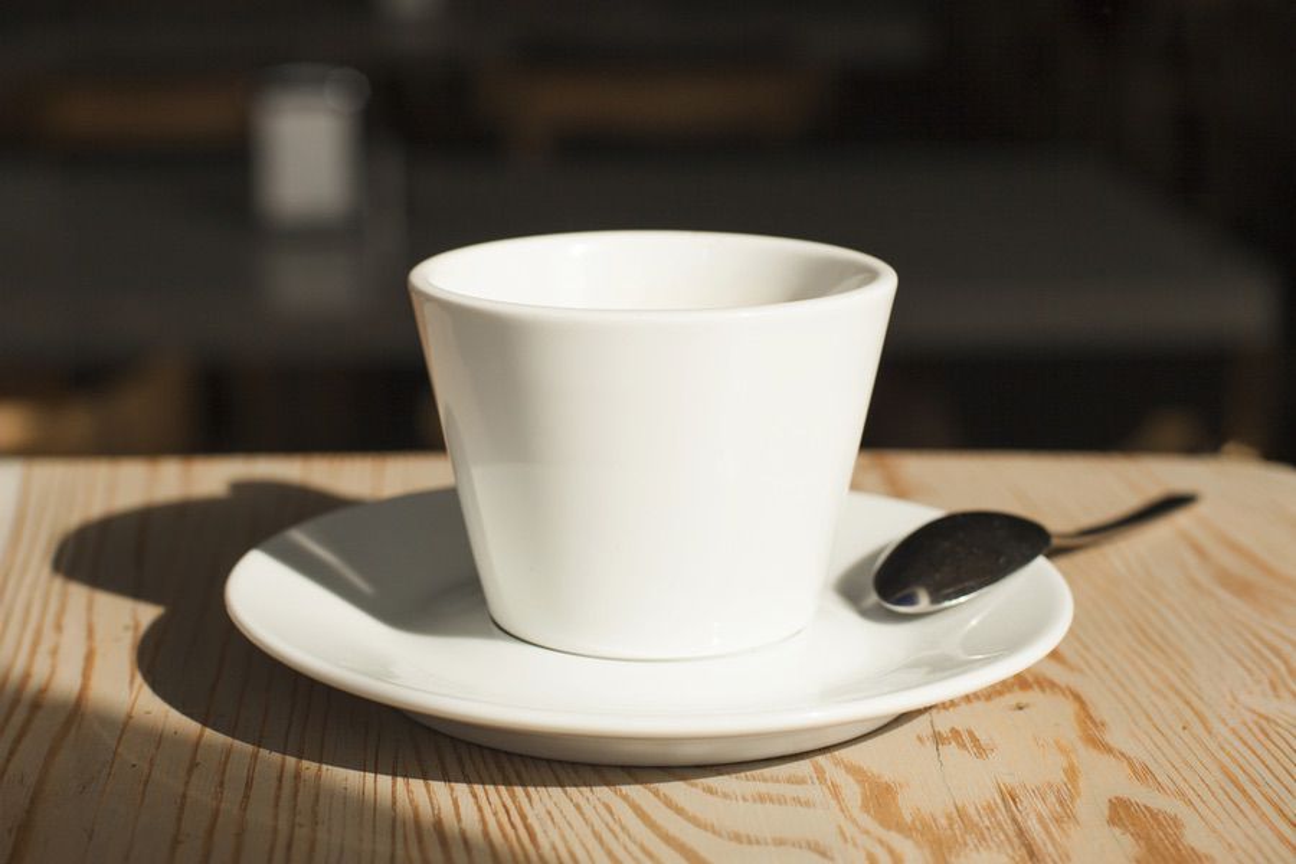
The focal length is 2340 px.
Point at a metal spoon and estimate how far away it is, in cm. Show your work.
Location: (985, 553)
Opposite edges: (873, 582), (1195, 496)
Size in the image = √((1195 - 873)² + (582 - 496)²) = 333 px
Physical size ≈ 6.3 cm
Distance from the camera = focal length × physical size / size in the image = 2340 × 6.3 / 333 = 44.3 cm
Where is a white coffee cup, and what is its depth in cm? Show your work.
Location: (651, 429)
Opposite edges: (452, 451), (867, 403)
Size in the image = √((867 - 452)² + (451 - 403)²) = 418 px
Physical size ≈ 7.2 cm
Distance from the camera = focal length × physical size / size in the image = 2340 × 7.2 / 418 = 40.3 cm
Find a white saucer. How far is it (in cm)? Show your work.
Location: (617, 710)
Opposite edges: (231, 612), (1037, 658)
Size in the image = √((1037 - 231)² + (658 - 612)²) = 807 px
Physical size ≈ 14.0 cm
Distance from the camera = focal length × physical size / size in the image = 2340 × 14.0 / 807 = 40.6 cm
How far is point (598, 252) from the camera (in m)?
0.454
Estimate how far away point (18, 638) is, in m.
0.441
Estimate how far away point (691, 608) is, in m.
0.407
